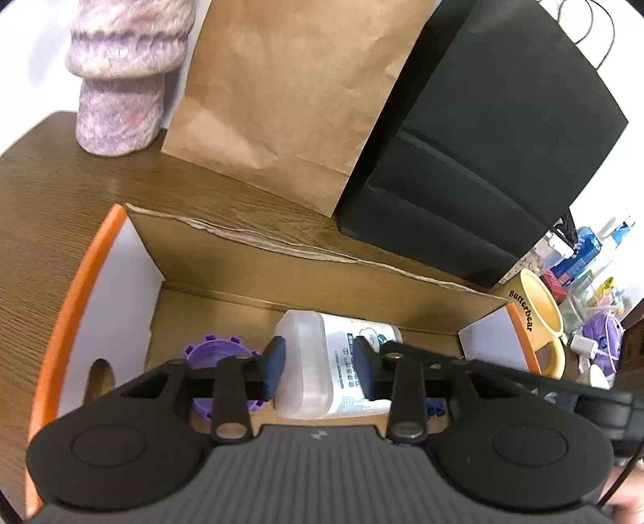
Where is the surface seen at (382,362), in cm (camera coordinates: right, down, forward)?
(2.3, 3.6, 10.8)

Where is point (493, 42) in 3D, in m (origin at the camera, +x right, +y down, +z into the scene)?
(0.147, -0.192, 0.168)

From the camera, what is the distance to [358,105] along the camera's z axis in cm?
25.2

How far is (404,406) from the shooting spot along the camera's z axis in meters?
0.068

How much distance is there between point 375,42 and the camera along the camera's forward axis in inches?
8.36

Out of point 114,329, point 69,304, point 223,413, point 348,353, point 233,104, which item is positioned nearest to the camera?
point 223,413

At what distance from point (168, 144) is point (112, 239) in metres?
0.206

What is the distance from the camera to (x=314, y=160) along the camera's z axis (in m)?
0.287

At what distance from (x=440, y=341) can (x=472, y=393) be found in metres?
0.222

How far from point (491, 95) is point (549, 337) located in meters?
0.260

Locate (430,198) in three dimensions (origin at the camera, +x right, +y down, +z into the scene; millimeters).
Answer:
(113, -73, 291)

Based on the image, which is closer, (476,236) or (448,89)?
(448,89)

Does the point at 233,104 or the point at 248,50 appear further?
the point at 233,104

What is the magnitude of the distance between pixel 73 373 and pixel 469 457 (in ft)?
0.447

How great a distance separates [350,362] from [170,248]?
128 mm

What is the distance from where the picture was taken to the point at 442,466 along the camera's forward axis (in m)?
0.045

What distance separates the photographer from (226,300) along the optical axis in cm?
20.7

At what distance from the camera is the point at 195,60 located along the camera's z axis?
234 mm

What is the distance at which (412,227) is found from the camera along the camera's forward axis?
12.51 inches

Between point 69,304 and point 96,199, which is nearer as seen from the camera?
point 69,304

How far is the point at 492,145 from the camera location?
0.242m

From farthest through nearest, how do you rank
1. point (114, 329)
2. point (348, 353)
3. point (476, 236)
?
point (476, 236), point (348, 353), point (114, 329)

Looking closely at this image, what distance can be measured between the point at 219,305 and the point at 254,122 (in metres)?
0.181
